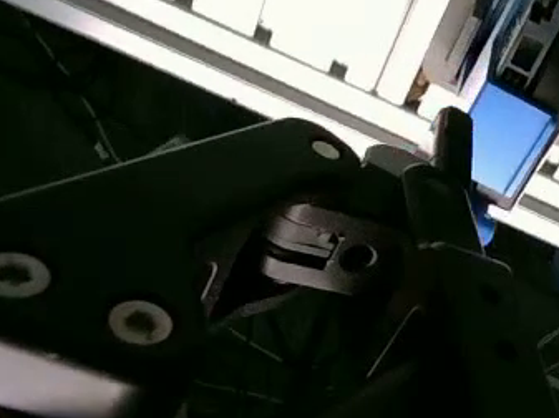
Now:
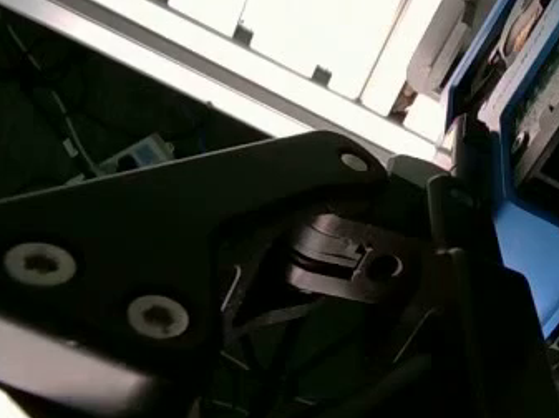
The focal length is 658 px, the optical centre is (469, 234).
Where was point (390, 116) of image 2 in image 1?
[405, 106]
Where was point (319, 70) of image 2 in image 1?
[335, 64]
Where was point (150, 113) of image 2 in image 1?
[176, 113]
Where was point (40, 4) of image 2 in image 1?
[69, 12]
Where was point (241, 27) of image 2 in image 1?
[260, 26]
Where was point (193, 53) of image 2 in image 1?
[216, 53]
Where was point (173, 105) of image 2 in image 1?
[197, 104]
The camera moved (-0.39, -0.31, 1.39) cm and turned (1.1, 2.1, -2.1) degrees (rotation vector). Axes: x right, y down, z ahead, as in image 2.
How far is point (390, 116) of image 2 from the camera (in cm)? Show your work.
In image 1: (405, 106)
Lens distortion: small
Without the rotation = (405, 106) rotated by (-1.1, -2.1, 2.1) degrees = (385, 116)
Parallax in x = 385 - 390 = -5 px, too small to triangulate
Depth ~ 32.4 cm
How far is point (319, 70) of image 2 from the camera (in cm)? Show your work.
In image 1: (335, 64)
Lens distortion: small
Without the rotation = (335, 64) rotated by (-1.1, -2.1, 2.1) degrees = (317, 71)
Parallax in x = 317 - 319 = -2 px, too small to triangulate
Depth ~ 31.3 cm
